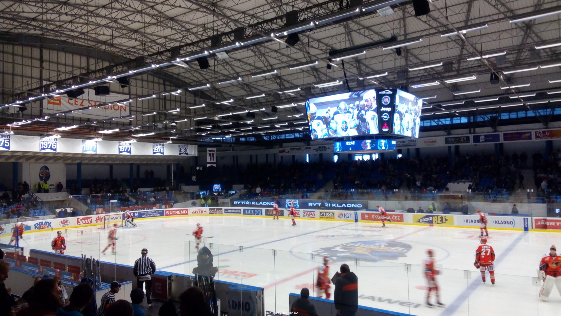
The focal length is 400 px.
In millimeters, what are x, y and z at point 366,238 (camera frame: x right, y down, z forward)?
(4465, 4147, 20469)

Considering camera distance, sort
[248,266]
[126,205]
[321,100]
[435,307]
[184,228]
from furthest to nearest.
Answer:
1. [126,205]
2. [184,228]
3. [321,100]
4. [248,266]
5. [435,307]

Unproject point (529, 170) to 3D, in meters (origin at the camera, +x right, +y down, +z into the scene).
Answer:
(21.15, 1.09, 33.56)

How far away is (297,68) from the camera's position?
2842 centimetres

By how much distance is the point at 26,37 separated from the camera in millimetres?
30078

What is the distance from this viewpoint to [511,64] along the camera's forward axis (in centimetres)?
2350

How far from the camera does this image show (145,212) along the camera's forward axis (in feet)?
109

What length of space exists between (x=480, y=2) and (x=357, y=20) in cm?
606

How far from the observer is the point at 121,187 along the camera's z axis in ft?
144

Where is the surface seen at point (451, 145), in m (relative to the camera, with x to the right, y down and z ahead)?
(15.93, -1.15, 36.72)

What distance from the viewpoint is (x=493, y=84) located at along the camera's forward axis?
24.6m

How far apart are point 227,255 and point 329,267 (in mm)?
2365

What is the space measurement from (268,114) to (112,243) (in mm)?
24338

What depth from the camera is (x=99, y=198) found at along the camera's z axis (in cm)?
3039

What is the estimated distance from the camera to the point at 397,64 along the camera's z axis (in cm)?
2619

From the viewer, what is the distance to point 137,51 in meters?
28.7

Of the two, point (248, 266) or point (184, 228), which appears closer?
point (248, 266)

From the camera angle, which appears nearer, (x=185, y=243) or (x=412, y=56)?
(x=185, y=243)

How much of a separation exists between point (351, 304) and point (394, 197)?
21.0 m

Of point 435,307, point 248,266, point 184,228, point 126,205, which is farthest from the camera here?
point 126,205

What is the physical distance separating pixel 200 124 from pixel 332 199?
1937cm

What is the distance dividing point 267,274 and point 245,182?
3859 centimetres

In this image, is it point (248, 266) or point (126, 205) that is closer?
point (248, 266)
